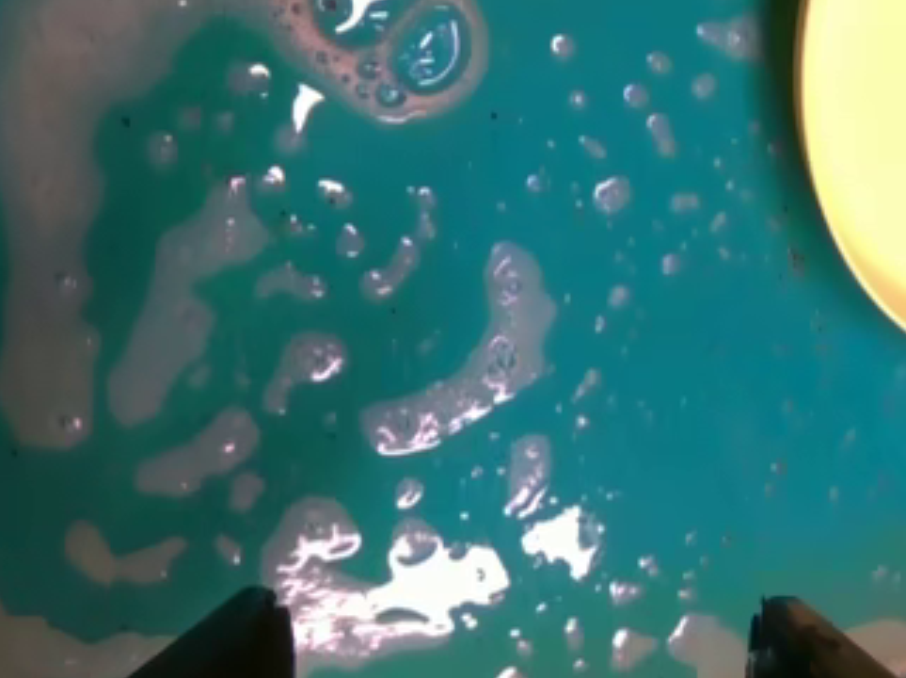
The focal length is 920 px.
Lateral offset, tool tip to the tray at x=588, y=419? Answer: right 1.9 cm
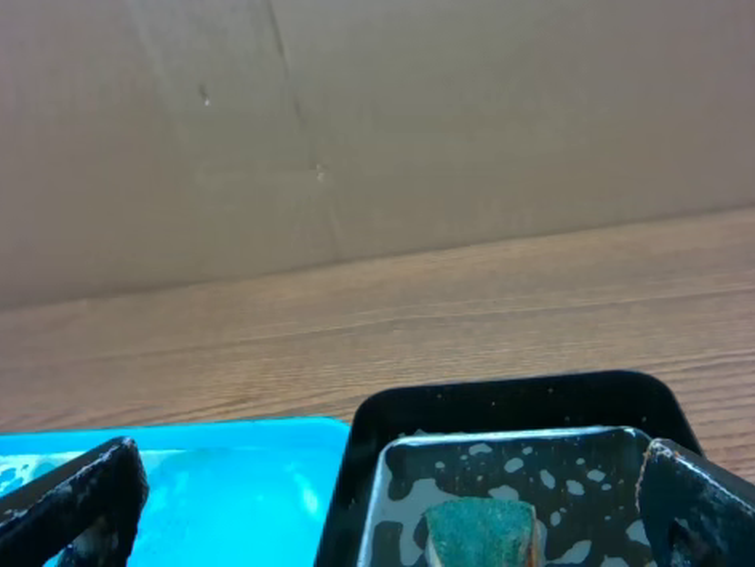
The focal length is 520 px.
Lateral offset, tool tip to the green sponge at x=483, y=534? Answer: right 4.4 cm
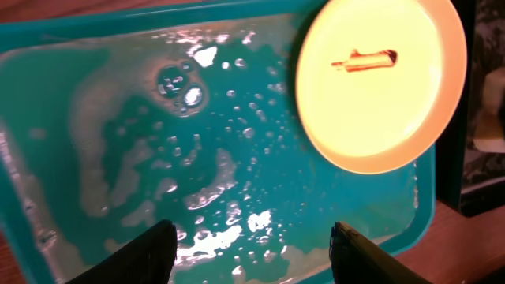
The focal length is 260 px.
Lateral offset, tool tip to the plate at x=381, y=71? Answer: right 13.3 cm
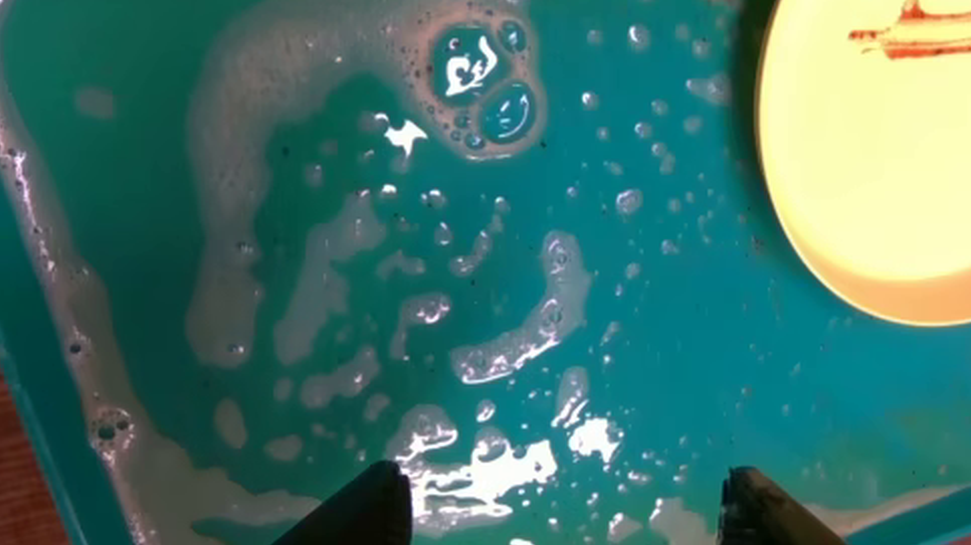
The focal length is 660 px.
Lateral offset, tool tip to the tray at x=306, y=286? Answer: left 8.4 cm
